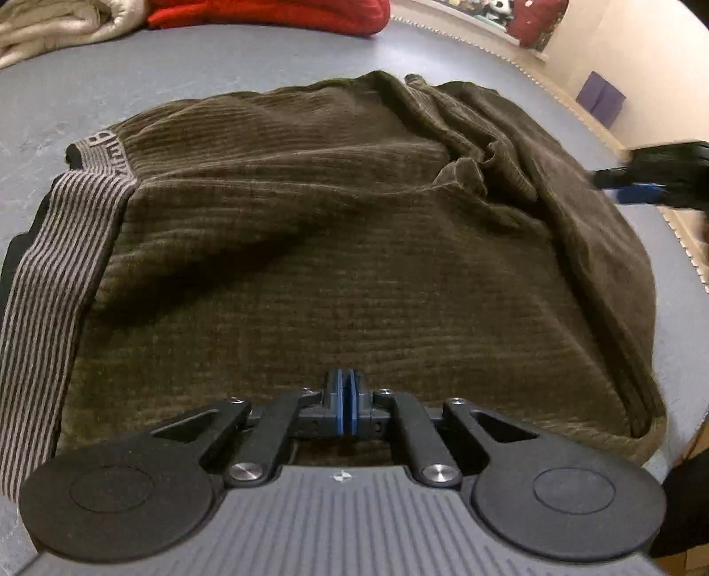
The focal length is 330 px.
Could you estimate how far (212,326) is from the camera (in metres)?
0.155

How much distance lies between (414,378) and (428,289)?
0.062 metres

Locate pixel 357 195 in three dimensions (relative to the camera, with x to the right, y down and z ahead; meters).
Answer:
(0.004, -0.066, 0.203)

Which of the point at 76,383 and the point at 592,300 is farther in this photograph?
the point at 592,300

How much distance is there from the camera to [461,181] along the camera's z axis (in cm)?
25.5

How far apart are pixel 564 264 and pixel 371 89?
0.969ft

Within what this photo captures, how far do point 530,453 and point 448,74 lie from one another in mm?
792

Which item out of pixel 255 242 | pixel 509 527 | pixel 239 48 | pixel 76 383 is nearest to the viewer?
pixel 509 527

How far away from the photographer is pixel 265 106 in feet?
0.926

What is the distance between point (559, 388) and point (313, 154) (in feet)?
0.772

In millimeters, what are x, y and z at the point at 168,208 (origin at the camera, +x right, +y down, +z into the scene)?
(-90, -45, 140)

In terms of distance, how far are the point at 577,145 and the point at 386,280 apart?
2.626ft

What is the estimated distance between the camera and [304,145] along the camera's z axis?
0.255m

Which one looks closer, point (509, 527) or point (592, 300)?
point (509, 527)

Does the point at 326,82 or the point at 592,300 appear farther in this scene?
the point at 326,82

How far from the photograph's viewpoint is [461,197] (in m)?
0.246

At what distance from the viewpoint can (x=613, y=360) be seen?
8.34 inches

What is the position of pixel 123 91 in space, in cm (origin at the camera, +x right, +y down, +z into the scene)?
(-30.2, -27.7, 29.2)

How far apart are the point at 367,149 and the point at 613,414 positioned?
28.6 cm

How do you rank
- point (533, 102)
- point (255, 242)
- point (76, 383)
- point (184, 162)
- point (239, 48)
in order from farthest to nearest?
point (533, 102) > point (239, 48) > point (184, 162) > point (255, 242) > point (76, 383)

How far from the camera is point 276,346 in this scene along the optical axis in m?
0.163

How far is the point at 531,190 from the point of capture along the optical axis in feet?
0.913

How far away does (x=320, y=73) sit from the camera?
1.339ft
